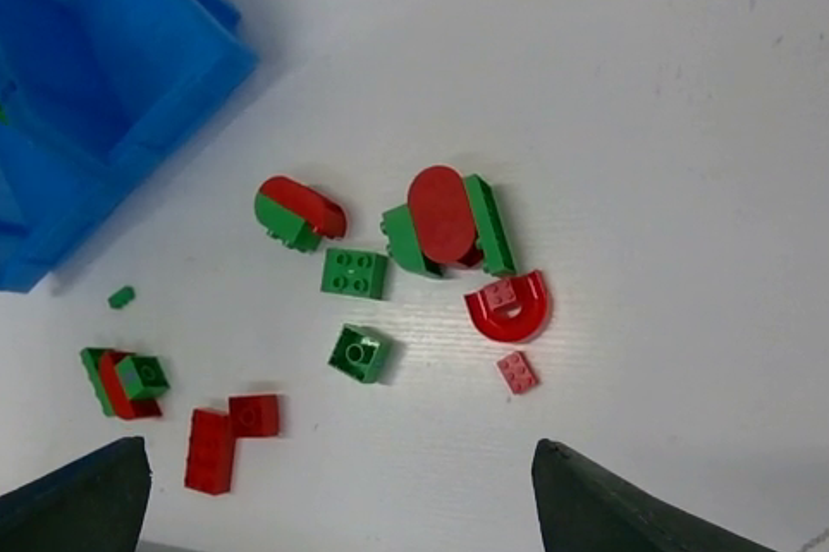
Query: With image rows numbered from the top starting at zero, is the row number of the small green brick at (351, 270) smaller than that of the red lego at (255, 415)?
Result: yes
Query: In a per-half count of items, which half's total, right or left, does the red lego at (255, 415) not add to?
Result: right
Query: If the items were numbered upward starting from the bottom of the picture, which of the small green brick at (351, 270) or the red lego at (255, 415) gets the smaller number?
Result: the red lego
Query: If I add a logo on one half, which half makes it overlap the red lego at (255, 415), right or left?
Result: left
